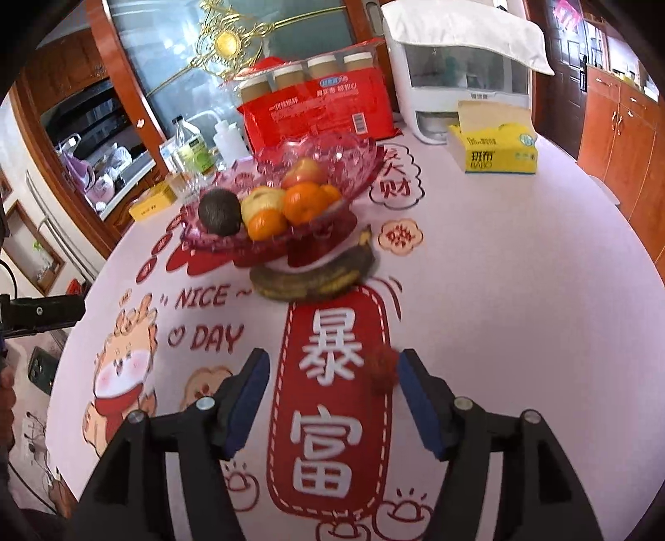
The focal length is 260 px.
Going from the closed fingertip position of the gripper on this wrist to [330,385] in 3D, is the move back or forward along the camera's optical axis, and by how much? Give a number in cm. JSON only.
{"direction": "forward", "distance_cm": 6.1}

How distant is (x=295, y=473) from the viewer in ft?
0.495

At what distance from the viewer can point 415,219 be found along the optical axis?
27.9cm

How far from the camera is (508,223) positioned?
0.791 feet

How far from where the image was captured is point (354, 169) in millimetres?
315

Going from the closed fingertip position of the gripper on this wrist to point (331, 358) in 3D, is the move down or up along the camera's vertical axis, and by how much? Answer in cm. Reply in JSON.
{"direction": "down", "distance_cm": 2.2}

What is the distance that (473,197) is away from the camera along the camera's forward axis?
281 millimetres

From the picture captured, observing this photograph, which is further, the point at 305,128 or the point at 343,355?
the point at 305,128

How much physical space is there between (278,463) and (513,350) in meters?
0.207

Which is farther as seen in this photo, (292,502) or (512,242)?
(512,242)

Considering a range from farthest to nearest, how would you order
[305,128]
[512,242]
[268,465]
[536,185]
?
1. [305,128]
2. [536,185]
3. [512,242]
4. [268,465]

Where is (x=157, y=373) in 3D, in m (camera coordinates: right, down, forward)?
(-0.208, 0.102, 0.234)

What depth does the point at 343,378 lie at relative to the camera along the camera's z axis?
19.1cm

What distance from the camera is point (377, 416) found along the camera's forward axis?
0.166 metres

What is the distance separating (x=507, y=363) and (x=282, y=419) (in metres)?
0.185

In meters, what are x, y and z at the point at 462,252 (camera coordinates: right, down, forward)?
(0.132, -0.035, 0.234)

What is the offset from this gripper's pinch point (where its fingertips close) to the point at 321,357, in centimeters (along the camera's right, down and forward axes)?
(-1.1, 2.3, 7.7)

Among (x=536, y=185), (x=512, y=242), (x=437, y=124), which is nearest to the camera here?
(x=512, y=242)

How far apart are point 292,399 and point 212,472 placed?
0.151 m

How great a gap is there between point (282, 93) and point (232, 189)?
0.662 feet

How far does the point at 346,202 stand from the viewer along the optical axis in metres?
0.211

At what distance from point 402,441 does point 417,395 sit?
3.78 inches

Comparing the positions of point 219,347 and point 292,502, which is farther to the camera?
point 219,347

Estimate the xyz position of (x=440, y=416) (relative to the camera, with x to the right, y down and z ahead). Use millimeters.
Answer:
(34, 41, 69)

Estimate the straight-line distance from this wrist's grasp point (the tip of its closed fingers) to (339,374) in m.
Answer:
0.073

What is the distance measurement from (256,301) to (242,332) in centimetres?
3.7

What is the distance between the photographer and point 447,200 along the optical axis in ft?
0.941
